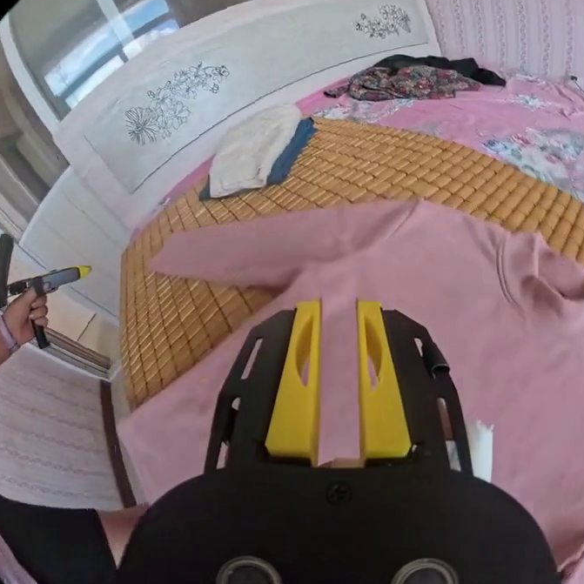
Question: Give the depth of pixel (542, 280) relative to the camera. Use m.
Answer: approximately 0.172 metres

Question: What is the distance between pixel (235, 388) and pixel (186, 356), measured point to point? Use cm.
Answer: approximately 32.0 centimetres

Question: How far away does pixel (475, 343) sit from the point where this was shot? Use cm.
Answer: approximately 18.7 centimetres

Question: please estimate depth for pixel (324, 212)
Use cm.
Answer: approximately 37.3 centimetres

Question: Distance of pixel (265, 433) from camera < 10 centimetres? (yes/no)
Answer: yes

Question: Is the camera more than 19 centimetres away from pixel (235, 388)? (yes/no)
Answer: no

